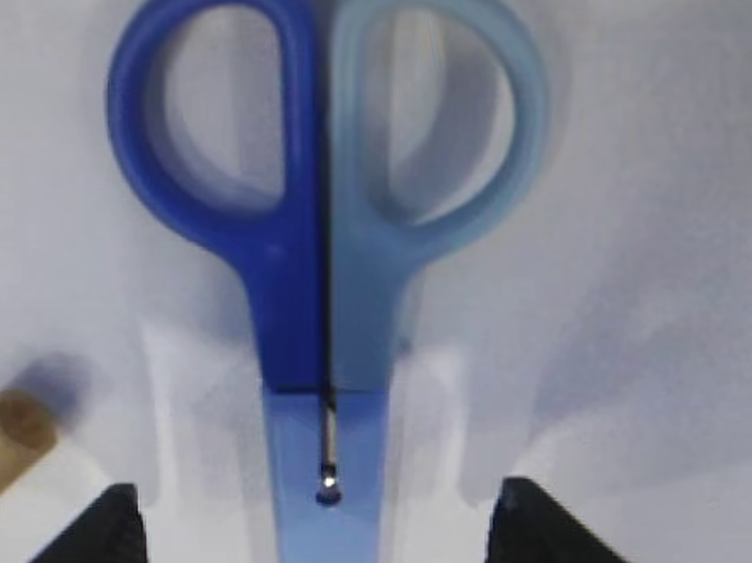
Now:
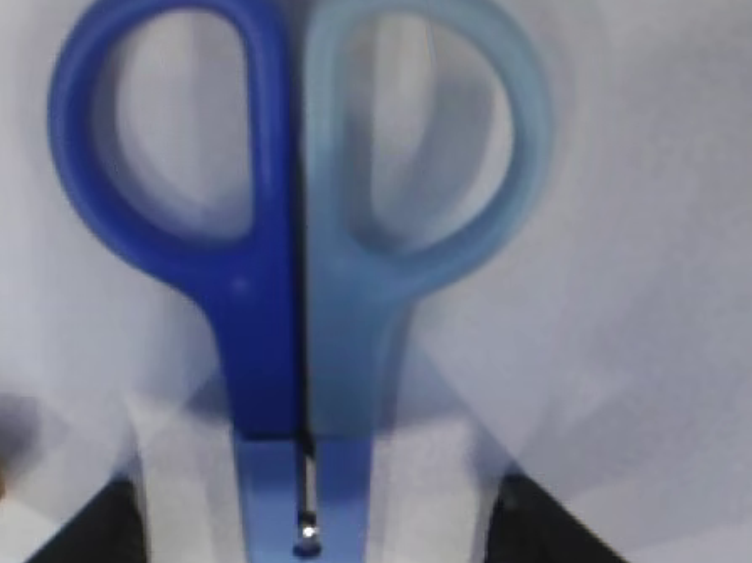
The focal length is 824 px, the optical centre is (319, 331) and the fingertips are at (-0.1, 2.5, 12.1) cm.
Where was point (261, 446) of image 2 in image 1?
[288, 399]
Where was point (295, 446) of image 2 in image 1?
[318, 399]
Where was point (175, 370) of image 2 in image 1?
[211, 329]
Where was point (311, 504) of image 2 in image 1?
[332, 455]
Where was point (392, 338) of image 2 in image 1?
[407, 301]
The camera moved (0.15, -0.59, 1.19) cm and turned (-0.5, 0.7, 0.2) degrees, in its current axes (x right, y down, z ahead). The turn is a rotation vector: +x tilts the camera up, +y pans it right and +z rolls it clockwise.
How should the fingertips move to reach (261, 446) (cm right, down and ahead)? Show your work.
Same point in image 1: (288, 399)
Lens distortion: small
Corrected for the turn = (288, 399) rotated by (0.5, -0.7, -0.2) degrees = (278, 392)
Disparity in y = 392 - 446 = -54 px
Pixels from centre = 392 - 331 = 61 px
Depth = (focal length * move down - pixels from centre * move ahead) / disparity = (824 * (-0.59) - 61 * 1.19) / (-54) = (-486.16 - 72.59) / (-54) = -558.75 / (-54) = 10.3 cm
Right of the camera = (x - centre x) * depth / focal length = (261 - 319) * 10.3 / 824 = -0.7 cm
Down from the camera = (y - centre y) * depth / focal length = (446 - 331) * 10.3 / 824 = 1.4 cm
From the fingertips = (right, down, depth) - fingertips = (-0.7, 1.4, 10.3) - (-0.1, 2.5, 12.1) = (-0.6, -1.1, -1.8) cm
If I closed now, would that point be between the fingertips? maybe
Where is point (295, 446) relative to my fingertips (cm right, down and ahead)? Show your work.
Same point in image 1: (318, 399)
Lens distortion: small
Corrected for the turn = (318, 399) rotated by (0.5, -0.7, -0.2) degrees = (308, 392)
Disparity in y = 392 - 446 = -54 px
Pixels from centre = 392 - 331 = 61 px
Depth = (focal length * move down - pixels from centre * move ahead) / disparity = (824 * (-0.59) - 61 * 1.19) / (-54) = (-486.16 - 72.59) / (-54) = -558.75 / (-54) = 10.3 cm
Right of the camera = (x - centre x) * depth / focal length = (295 - 319) * 10.3 / 824 = -0.3 cm
Down from the camera = (y - centre y) * depth / focal length = (446 - 331) * 10.3 / 824 = 1.4 cm
From the fingertips = (right, down, depth) - fingertips = (-0.3, 1.4, 10.3) - (-0.1, 2.5, 12.1) = (-0.2, -1.1, -1.8) cm
If I closed now, would that point be between the fingertips? maybe
